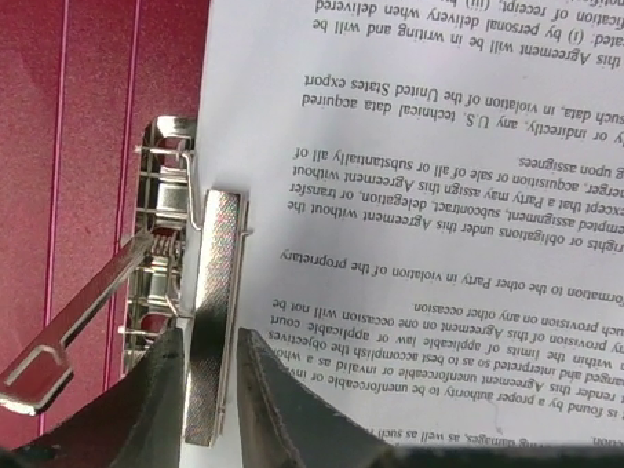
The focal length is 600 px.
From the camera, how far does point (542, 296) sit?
16.2 centimetres

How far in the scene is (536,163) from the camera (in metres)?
0.158

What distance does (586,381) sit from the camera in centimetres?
16.6

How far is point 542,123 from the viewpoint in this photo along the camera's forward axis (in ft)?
0.513

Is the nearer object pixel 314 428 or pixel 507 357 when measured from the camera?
pixel 314 428

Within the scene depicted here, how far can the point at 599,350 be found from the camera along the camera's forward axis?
0.542 feet

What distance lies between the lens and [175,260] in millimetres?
152

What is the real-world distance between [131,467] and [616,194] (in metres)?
0.139

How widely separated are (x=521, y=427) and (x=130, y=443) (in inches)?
4.92

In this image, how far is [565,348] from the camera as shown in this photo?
16.5 cm

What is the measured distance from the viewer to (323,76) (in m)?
0.152

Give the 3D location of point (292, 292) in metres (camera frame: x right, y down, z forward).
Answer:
(-0.006, 0.016, 0.158)

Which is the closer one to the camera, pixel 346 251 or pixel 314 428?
pixel 314 428

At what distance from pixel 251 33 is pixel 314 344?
8.1 cm

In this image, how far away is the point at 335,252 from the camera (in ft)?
0.514

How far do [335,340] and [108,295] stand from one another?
61 mm

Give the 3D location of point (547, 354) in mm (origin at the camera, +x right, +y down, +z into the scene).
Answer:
(60, 32, 165)

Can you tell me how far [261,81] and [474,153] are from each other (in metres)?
0.055

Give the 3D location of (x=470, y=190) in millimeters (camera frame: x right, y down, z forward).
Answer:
(38, -10, 156)

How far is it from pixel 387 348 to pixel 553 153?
63 millimetres
